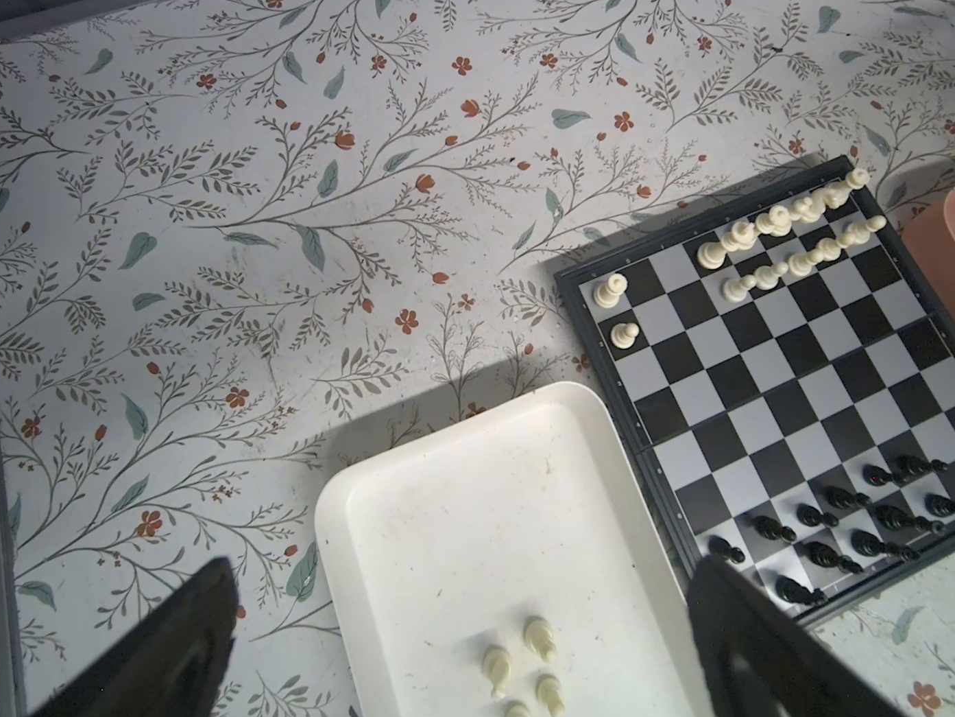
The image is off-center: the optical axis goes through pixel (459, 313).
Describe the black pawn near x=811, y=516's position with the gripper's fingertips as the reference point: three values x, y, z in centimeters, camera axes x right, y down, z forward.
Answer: 22.1, 6.5, 19.6
